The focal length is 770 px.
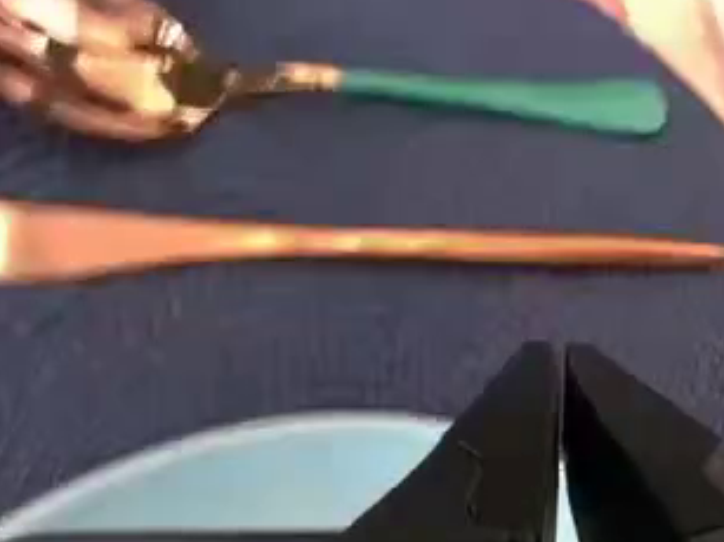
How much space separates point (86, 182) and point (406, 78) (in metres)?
0.088

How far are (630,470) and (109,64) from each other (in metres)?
0.147

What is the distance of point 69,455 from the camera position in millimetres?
158

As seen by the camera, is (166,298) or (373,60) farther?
(373,60)

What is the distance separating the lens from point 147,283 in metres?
0.175

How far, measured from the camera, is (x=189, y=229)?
7.14 inches

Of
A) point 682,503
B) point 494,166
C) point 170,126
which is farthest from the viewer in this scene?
point 494,166

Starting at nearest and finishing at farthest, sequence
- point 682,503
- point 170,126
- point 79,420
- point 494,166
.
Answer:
point 682,503 → point 79,420 → point 170,126 → point 494,166

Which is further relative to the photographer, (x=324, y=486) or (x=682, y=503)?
(x=324, y=486)

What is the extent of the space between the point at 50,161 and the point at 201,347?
0.053 metres

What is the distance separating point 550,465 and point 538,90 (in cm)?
18.3

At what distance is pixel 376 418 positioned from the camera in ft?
0.578

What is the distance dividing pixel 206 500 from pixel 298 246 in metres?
0.060

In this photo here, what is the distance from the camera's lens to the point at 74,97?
17.4cm

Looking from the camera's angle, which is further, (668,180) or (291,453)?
(668,180)

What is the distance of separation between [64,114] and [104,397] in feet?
0.202

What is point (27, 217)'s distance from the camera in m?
0.172

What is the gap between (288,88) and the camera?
20.5cm

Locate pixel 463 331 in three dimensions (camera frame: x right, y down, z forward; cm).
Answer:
(2.6, 1.5, 19.3)

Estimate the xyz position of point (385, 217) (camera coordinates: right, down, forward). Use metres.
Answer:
(0.007, -0.014, 0.198)

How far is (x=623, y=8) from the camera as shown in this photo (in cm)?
26.6

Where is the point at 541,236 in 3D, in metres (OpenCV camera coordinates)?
(0.050, -0.010, 0.209)

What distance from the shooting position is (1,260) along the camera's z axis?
168mm
